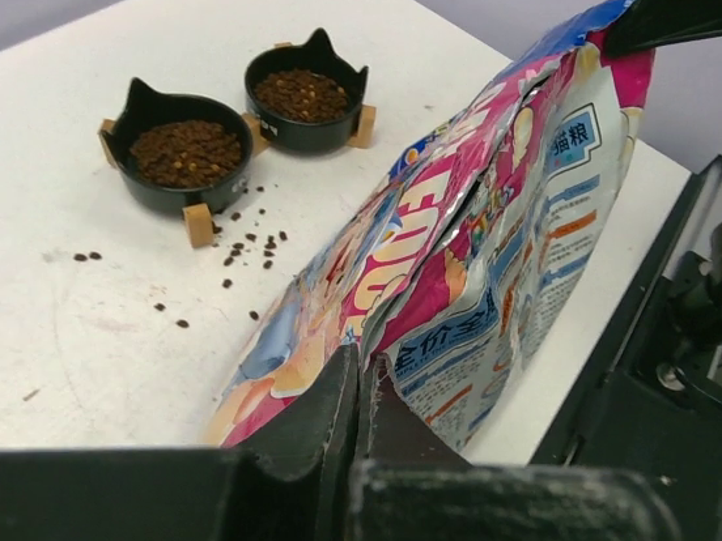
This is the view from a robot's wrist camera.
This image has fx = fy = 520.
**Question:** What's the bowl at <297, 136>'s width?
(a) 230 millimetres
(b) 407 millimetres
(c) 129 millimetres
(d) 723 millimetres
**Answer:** c

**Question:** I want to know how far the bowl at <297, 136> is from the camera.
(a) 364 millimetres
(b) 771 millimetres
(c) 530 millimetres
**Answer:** c

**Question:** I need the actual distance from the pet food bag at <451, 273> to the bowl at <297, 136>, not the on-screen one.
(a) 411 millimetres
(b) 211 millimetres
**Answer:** a

